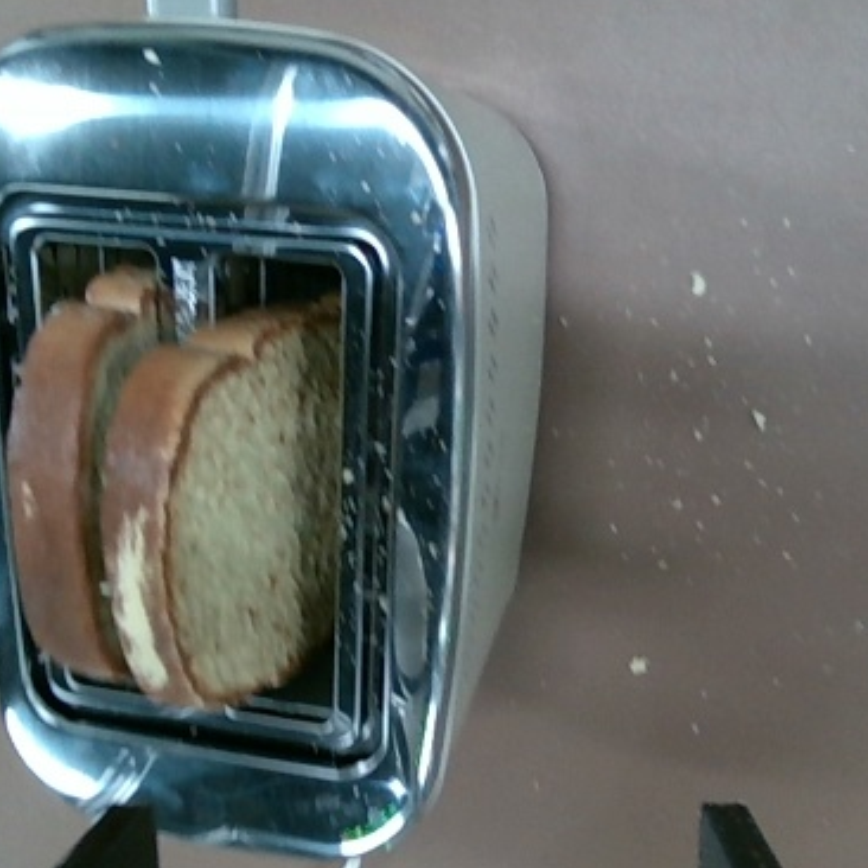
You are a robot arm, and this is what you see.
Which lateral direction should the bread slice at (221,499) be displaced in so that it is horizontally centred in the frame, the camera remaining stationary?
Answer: Right.
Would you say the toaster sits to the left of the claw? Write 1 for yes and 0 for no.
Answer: 1
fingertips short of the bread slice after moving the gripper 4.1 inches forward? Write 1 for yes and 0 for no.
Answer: 0
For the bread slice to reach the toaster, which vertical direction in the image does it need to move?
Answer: Up.
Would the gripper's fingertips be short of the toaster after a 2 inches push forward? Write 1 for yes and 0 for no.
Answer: 1
